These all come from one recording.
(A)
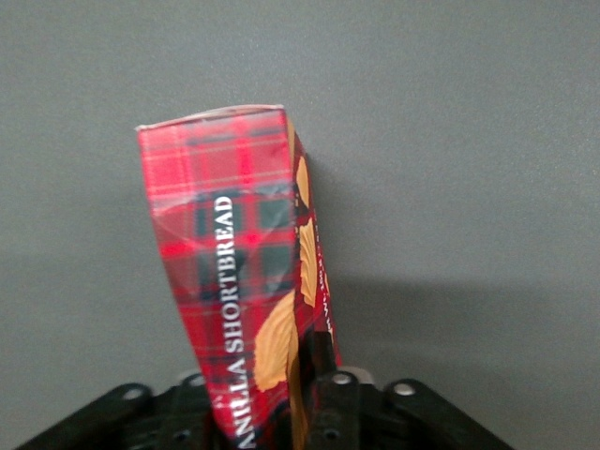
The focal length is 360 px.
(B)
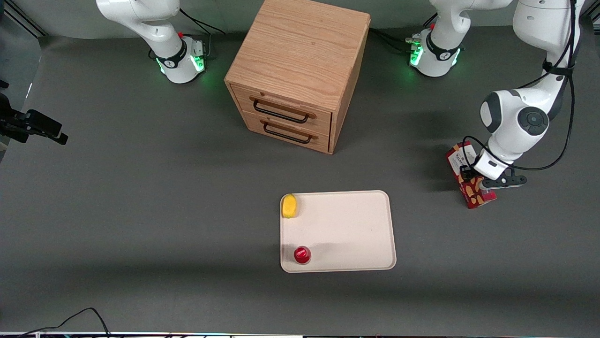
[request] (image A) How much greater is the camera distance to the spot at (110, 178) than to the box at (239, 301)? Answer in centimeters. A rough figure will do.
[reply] 11 cm
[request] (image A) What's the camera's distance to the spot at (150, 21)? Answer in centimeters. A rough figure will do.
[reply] 19 cm
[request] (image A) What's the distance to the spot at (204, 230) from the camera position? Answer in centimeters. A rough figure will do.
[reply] 9 cm
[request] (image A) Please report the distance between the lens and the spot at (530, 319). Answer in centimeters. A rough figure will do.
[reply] 19 cm
